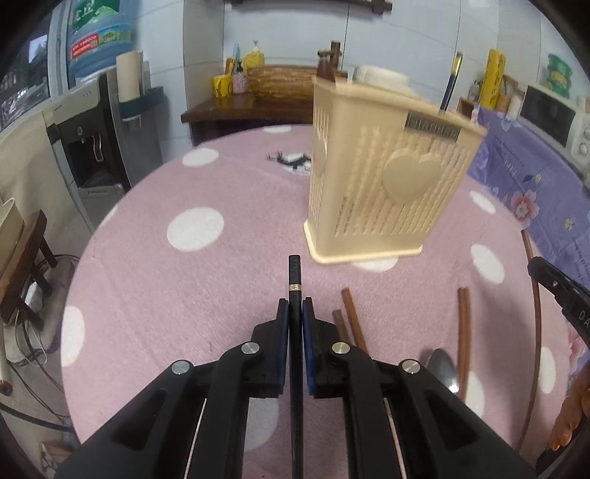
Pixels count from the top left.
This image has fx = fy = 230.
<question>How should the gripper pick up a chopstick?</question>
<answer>Close the jaws gently around the middle of the stick and lift it slowly so it doesn't roll or slip.</answer>
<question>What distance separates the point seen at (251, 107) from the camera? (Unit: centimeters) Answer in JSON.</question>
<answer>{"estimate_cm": 64.1}</answer>
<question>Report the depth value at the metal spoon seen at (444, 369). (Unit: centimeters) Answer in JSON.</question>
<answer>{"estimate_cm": 12.5}</answer>
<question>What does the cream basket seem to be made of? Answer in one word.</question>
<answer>Plastic</answer>
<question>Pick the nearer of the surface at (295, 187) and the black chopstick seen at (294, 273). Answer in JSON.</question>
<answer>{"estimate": "black chopstick seen at (294, 273)"}</answer>
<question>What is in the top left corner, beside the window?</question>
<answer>It is a large blue water bottle sitting on a dispenser.</answer>
